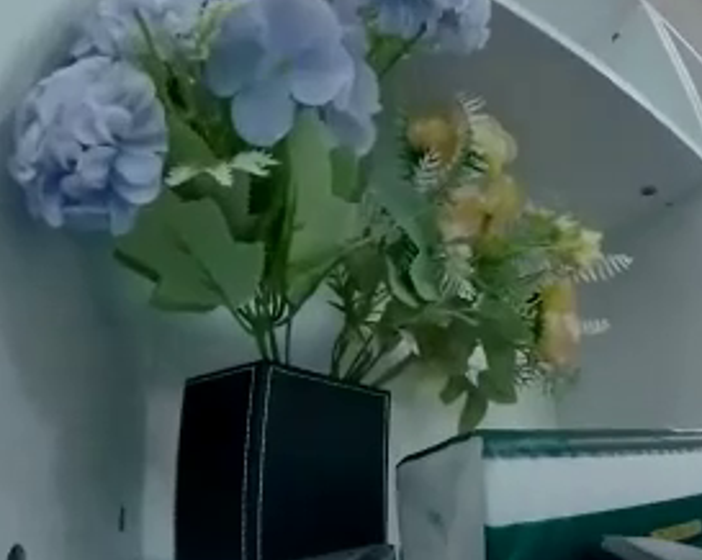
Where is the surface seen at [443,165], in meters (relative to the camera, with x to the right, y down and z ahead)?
(0.051, -0.068, 0.225)

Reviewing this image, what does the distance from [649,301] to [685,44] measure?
1.370ft

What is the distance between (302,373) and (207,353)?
11.5cm

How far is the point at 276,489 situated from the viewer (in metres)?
0.158

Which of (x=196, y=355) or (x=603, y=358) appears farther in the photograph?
(x=603, y=358)

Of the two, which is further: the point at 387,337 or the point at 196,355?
the point at 196,355

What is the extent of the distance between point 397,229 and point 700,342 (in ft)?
0.858

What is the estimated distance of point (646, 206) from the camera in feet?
0.966

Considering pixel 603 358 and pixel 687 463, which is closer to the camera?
pixel 687 463

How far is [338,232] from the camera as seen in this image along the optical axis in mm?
152

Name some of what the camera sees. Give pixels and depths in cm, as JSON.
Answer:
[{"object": "pack", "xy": [567, 535], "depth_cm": 7.8}]

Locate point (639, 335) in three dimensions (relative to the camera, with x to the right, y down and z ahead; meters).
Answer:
(0.260, 0.043, 0.287)

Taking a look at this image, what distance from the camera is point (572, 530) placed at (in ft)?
0.255

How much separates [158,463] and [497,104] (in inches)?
12.39

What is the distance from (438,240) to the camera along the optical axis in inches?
8.09

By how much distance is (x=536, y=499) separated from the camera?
0.276 feet

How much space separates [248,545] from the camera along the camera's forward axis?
146 mm

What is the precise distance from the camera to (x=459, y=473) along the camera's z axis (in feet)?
0.305
